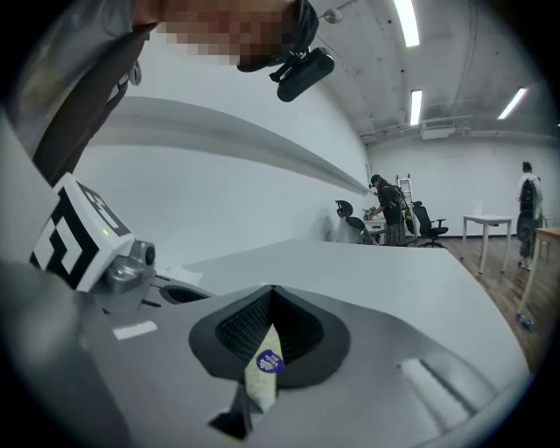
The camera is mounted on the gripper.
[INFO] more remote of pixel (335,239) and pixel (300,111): Pixel (335,239)
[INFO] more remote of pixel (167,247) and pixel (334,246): Pixel (334,246)
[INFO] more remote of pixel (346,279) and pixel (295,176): Pixel (295,176)
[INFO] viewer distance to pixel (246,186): 0.807 meters
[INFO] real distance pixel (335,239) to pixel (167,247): 1.807 meters
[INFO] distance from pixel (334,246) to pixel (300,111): 1.210 meters
